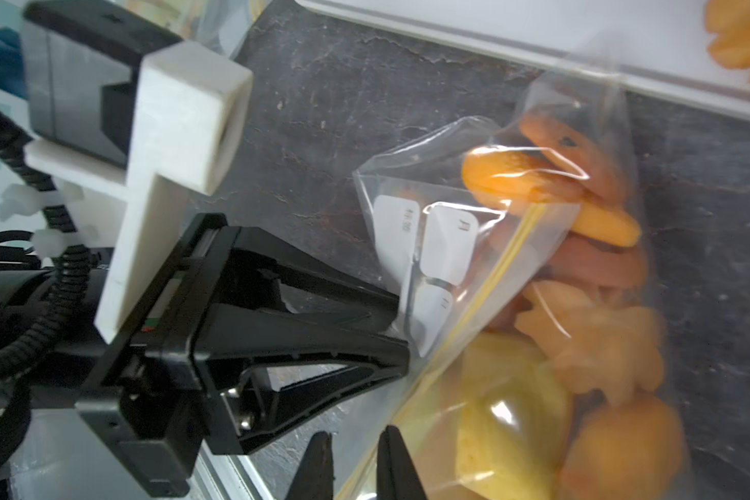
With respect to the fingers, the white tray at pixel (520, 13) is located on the right.
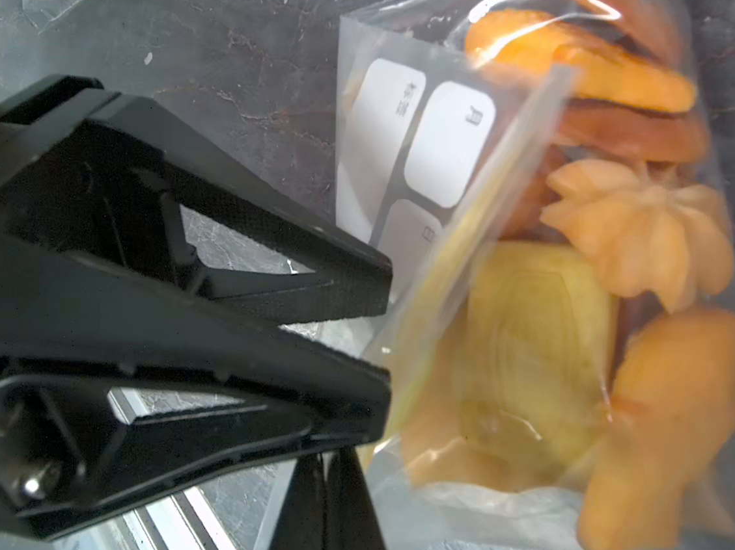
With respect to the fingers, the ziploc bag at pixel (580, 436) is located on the right.
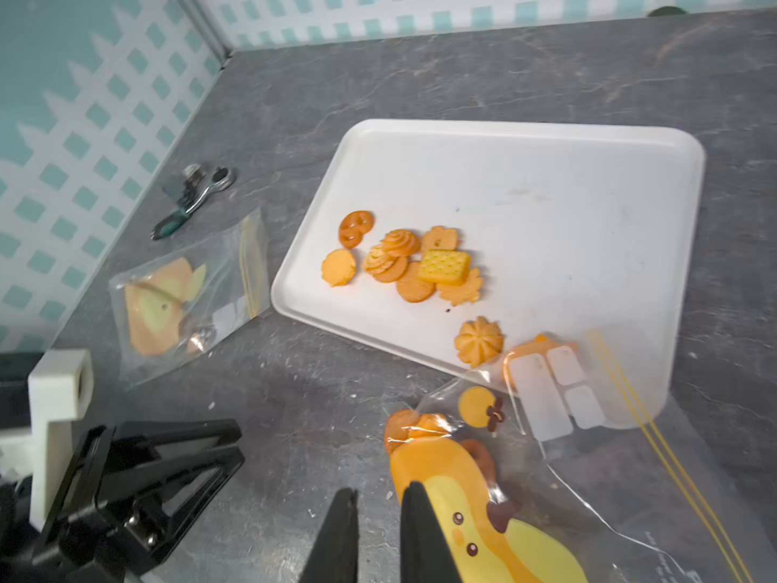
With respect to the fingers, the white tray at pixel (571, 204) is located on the right.
